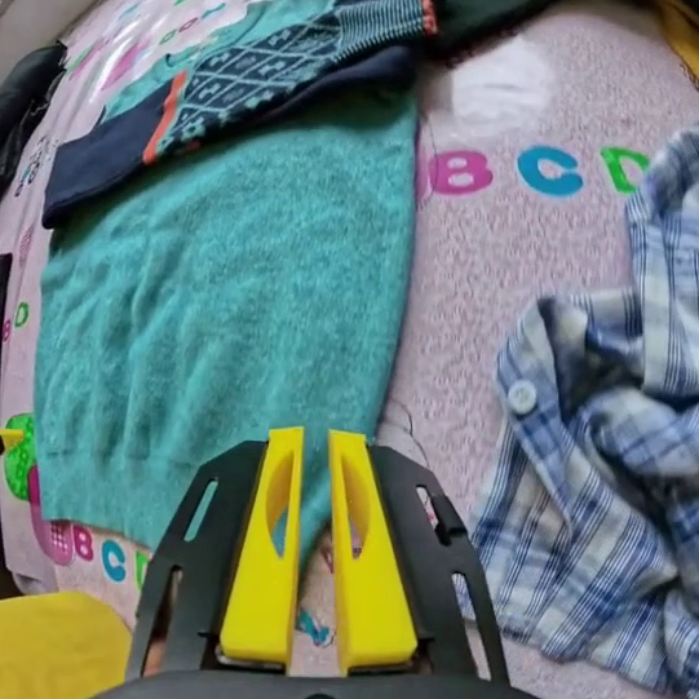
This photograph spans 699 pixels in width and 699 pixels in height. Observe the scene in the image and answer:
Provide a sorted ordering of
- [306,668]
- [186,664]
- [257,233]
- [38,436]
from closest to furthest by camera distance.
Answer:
1. [186,664]
2. [306,668]
3. [257,233]
4. [38,436]

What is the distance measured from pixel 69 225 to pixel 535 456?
483 mm

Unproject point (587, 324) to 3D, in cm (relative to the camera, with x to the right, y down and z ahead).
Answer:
(9.8, -1.4, 13.5)

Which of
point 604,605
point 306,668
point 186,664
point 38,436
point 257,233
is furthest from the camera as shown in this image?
point 38,436

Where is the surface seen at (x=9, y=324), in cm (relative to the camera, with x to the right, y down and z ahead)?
(-49.3, -6.7, 39.2)

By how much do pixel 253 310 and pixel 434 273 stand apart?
4.26 inches

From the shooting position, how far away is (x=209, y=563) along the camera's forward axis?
0.203 feet

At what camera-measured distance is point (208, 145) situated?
273 mm

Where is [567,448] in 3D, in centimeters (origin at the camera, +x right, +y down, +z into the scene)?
(9.7, 3.9, 14.0)

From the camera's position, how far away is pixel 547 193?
0.600 feet

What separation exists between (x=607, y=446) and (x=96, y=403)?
0.34m

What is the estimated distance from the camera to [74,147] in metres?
0.34

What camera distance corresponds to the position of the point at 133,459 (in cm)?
22.7

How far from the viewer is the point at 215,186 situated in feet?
0.82

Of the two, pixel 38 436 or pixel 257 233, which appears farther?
pixel 38 436

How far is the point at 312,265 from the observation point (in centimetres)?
20.9

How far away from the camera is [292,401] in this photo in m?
0.19

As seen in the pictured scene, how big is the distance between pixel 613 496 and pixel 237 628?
157 mm

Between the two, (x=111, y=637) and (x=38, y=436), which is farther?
(x=38, y=436)

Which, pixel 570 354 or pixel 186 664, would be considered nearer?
pixel 186 664

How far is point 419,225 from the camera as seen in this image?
0.20m

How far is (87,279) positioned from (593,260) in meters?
0.40
